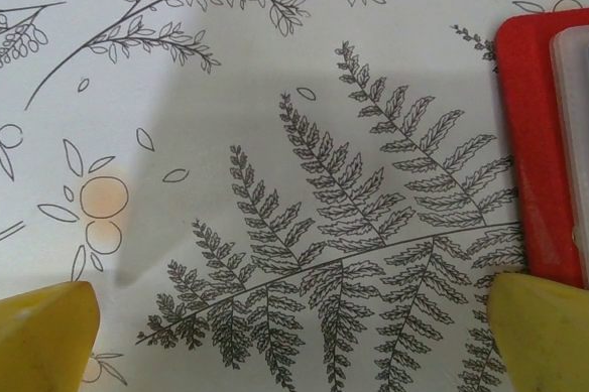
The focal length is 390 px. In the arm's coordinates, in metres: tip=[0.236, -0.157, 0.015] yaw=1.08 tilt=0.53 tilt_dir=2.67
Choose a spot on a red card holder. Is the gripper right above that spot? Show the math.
Red card holder: at (524, 36)
Spot straight below the gripper: (292, 293)
Error right in the picture ~ 0.057 m
Error up in the picture ~ 0.060 m
Picture right, in the arm's axes = (cos(yaw), sin(yaw)) = (cos(1.08), sin(1.08)) = (0.471, 0.882)
Picture up, in the arm's axes = (-sin(yaw), cos(yaw)) = (-0.882, 0.471)
Move = error right * picture right + error up * picture up = 0.057 * (0.471, 0.882) + 0.060 * (-0.882, 0.471) = (-0.026, 0.079) m
Target = tip + move = (0.236, -0.157) + (-0.026, 0.079) = (0.210, -0.078) m
Length of the move = sqrt((-0.026)**2 + 0.079**2) = 0.083 m
Lined up (within 0.02 m)? 0.083 >= 0.02, so no
